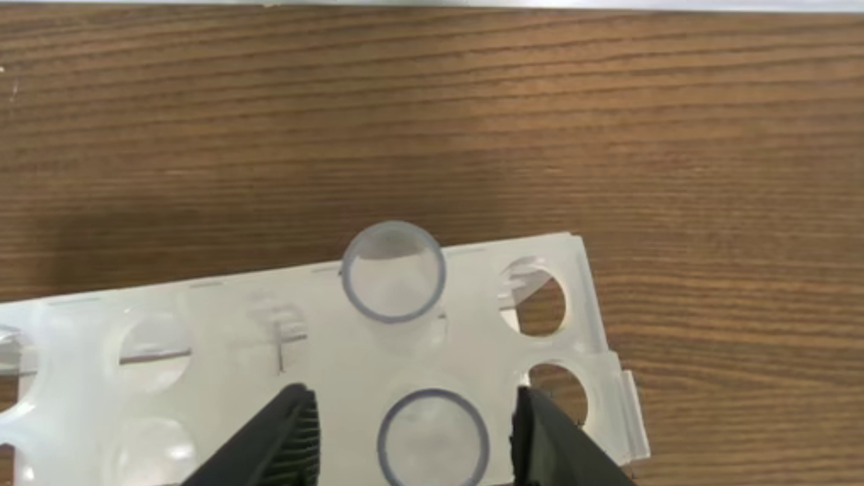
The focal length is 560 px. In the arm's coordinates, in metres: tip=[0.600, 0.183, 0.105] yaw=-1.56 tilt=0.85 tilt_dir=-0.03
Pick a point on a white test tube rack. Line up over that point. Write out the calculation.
White test tube rack: pixel (212, 395)
Going straight down, the gripper lands at: (408, 424)
Error right in the picture ~ -0.043 m
Error up in the picture ~ 0.004 m
Picture right, in the arm's axes = (cos(yaw), sin(yaw)) = (cos(-1.56), sin(-1.56)) = (0.011, -1.000)
Picture up, in the arm's axes = (-sin(yaw), cos(yaw)) = (1.000, 0.011)
Move = error right * picture right + error up * picture up = -0.043 * (0.011, -1.000) + 0.004 * (1.000, 0.011) = (0.004, 0.043) m
Goal = tip + move = (0.600, 0.183) + (0.004, 0.043) = (0.604, 0.226) m
Length of the move = sqrt(0.004**2 + 0.043**2) = 0.043 m
Lined up already (within 0.02 m)? 0.043 >= 0.02, so no
